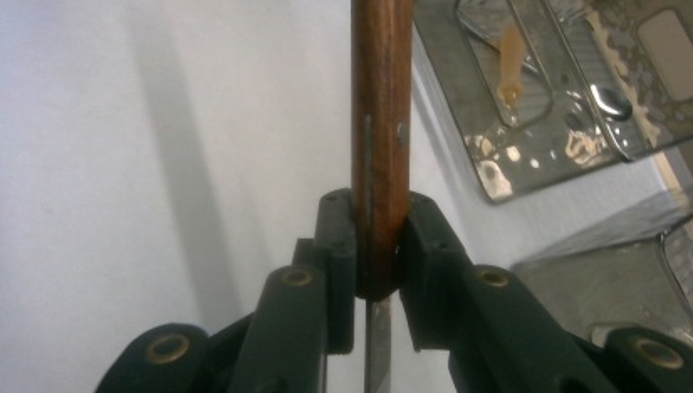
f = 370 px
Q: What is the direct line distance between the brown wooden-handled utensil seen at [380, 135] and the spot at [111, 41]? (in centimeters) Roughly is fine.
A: ~13 cm
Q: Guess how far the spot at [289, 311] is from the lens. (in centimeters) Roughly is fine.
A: Roughly 6 cm from the viewpoint.
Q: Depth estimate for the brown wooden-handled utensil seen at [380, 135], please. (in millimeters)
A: Roughly 84 mm from the viewpoint.
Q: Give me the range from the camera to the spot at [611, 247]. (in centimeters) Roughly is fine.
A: It's 17 cm away.
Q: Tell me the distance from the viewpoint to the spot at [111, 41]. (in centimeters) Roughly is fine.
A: That's 15 cm.
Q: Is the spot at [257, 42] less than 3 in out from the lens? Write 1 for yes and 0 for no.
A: 0
